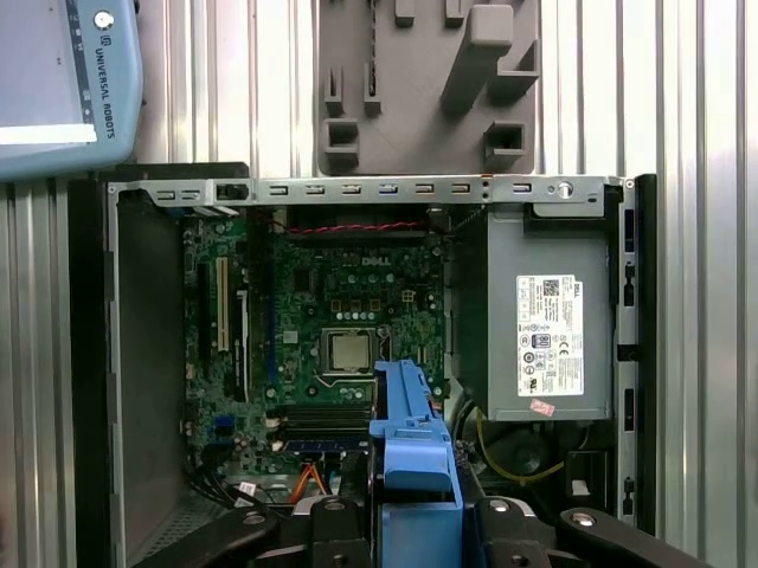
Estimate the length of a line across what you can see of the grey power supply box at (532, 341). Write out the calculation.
Actual size ≈ 12.5 cm
Opposite edges: (532, 224), (532, 419)
Apparent size = 419 - 224 = 195 px
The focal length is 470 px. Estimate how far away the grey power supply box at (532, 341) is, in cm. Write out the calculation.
Depth = focal length * actual size / apparent size = 470 * 12.5 / 195 = 30.1 cm
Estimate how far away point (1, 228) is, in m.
0.45
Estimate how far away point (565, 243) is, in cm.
29.7
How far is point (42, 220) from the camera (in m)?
0.45
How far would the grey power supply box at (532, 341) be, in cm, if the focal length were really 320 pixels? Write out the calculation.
Depth = focal length * actual size / apparent size = 320 * 12.5 / 195 = 20.5 cm
